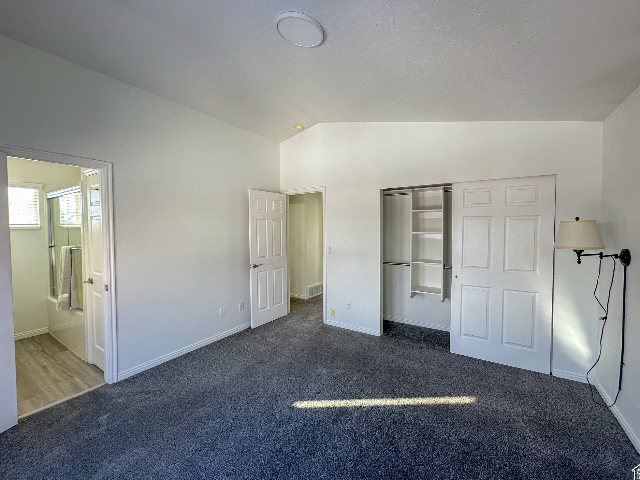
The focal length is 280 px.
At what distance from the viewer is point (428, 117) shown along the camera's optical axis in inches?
121

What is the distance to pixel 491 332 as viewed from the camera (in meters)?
3.03

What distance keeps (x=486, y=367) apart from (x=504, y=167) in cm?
210

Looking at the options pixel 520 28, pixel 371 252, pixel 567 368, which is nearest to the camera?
pixel 520 28

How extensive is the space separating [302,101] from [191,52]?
1230 millimetres

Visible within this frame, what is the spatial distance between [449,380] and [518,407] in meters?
0.55

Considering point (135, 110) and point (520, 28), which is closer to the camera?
point (520, 28)

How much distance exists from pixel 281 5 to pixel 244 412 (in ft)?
9.43

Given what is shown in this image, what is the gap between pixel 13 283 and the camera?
3696mm

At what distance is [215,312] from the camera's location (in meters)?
3.61

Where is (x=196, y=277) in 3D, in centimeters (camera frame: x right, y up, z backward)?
(-149, -45, -337)

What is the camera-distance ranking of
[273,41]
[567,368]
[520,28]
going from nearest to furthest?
[520,28], [273,41], [567,368]

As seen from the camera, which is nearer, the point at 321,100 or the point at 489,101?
the point at 489,101

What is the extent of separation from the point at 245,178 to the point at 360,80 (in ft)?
7.11

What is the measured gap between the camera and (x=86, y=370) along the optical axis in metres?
2.93

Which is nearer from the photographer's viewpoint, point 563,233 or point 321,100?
point 563,233

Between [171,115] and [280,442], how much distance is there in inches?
130

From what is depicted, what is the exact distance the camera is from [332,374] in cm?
282

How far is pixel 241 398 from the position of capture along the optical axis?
8.03 feet

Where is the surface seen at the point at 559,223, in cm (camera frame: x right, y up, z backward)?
(221, 16, -254)

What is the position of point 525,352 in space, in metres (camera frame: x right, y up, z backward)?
(2.12, -1.16, -2.86)

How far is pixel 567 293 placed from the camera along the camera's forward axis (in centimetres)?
263

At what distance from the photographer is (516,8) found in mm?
1304
